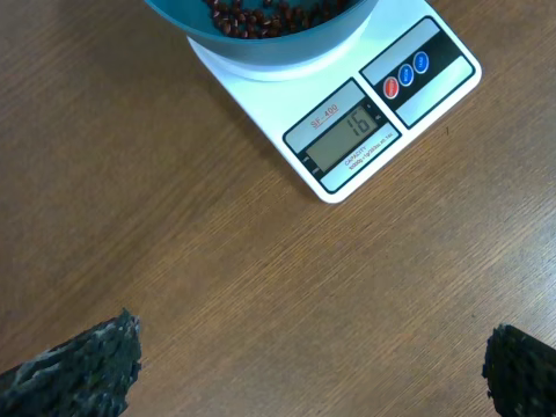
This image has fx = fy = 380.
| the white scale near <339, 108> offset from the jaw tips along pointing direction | 8.0 inches |
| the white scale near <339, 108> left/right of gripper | right |
